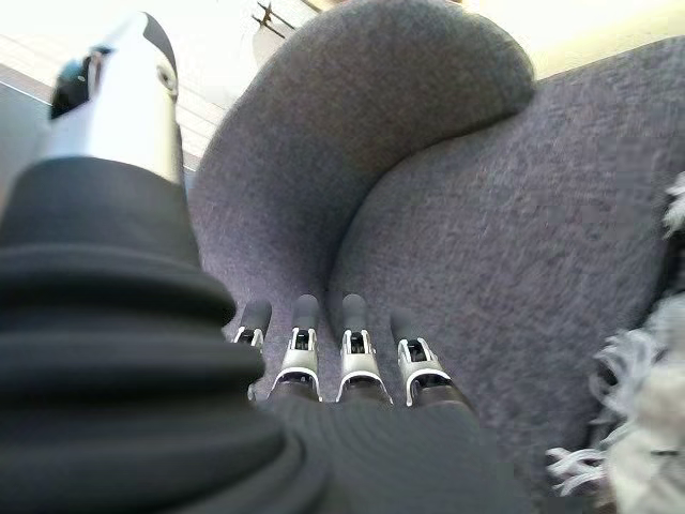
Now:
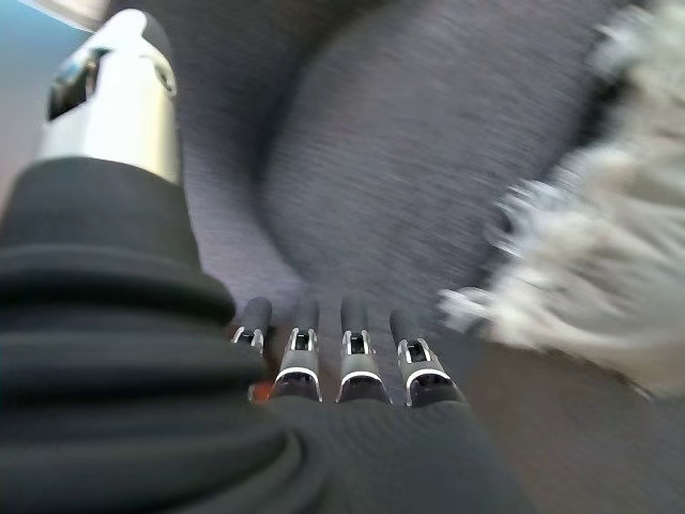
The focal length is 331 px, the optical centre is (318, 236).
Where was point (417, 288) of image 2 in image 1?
[516, 442]
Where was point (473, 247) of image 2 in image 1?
[578, 400]
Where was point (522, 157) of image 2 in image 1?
[614, 306]
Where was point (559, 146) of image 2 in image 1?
[649, 297]
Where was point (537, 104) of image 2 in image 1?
[619, 254]
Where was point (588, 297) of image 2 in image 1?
out of view
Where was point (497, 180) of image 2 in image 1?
[590, 329]
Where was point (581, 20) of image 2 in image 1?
[649, 180]
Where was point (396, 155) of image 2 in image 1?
[472, 287]
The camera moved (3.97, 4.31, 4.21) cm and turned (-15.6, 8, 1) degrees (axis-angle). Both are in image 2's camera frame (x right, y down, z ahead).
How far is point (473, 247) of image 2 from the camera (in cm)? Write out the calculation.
Same point in image 1: (578, 400)
Lens distortion: too large to triangulate
Estimated depth ≈ 33.8 cm
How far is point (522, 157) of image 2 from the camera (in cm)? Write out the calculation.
Same point in image 1: (614, 306)
Lens distortion: too large to triangulate
Estimated depth ≈ 33.1 cm
